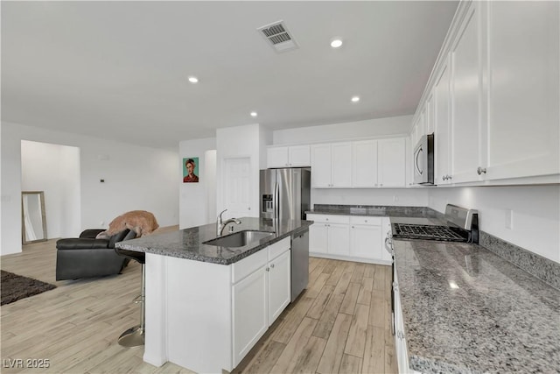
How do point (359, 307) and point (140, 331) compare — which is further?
point (359, 307)

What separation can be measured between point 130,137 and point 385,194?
6.38 metres

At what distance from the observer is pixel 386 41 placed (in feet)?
7.05

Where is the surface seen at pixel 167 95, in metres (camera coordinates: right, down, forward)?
(-1.67, -1.35, 3.41)

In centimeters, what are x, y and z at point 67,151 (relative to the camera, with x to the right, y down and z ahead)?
(-548, -90, 593)

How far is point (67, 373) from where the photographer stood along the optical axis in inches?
66.1

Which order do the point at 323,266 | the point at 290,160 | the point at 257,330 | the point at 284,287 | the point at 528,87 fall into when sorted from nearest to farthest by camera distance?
the point at 528,87 → the point at 257,330 → the point at 284,287 → the point at 323,266 → the point at 290,160

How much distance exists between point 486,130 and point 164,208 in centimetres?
861

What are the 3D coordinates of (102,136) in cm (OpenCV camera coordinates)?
(-456, -131, 591)

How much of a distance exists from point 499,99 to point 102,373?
2.86m

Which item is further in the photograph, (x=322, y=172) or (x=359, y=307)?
(x=322, y=172)

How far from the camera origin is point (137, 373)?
5.50 feet

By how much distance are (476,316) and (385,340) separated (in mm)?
1582

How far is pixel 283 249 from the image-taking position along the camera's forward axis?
7.52ft

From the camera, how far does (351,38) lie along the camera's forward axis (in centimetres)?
210

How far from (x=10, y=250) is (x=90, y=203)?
164cm

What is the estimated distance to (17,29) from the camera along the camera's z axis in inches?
77.0

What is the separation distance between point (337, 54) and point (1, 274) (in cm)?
561

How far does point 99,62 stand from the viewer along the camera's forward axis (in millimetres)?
2482

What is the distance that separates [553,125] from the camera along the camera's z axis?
628mm

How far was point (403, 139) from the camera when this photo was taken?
399 cm

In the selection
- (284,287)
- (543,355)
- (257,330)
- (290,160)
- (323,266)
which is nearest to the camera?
(543,355)
